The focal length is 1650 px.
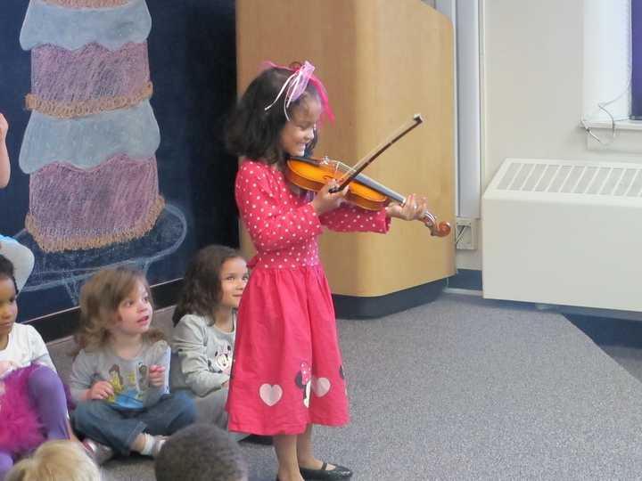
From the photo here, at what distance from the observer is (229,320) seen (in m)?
4.20

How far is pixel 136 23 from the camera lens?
6.15 metres

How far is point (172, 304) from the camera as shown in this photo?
6610mm

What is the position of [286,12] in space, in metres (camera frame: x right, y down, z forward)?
(-0.13, -0.83, 6.01)

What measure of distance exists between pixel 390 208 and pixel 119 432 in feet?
2.87

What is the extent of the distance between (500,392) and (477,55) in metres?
2.39

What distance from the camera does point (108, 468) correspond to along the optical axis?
372 centimetres

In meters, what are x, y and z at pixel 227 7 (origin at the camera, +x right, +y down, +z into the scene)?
(-0.40, -1.00, 7.04)

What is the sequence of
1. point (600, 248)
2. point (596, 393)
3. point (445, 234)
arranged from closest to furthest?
point (445, 234)
point (596, 393)
point (600, 248)

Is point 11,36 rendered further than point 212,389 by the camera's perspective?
Yes

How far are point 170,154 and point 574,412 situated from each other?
2.67 meters

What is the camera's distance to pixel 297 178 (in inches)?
128

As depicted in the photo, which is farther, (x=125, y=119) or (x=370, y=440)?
(x=125, y=119)

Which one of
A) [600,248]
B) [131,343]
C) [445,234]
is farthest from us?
[600,248]

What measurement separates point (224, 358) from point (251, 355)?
0.86m

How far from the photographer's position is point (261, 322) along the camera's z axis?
10.8 feet

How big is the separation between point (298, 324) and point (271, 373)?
116 mm

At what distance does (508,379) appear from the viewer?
487cm

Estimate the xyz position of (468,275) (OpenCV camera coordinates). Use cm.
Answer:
(64, 15, 712)

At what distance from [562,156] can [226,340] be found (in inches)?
105

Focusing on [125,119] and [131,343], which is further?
[125,119]

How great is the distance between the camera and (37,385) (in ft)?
11.4

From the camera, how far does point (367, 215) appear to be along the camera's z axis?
11.3 ft
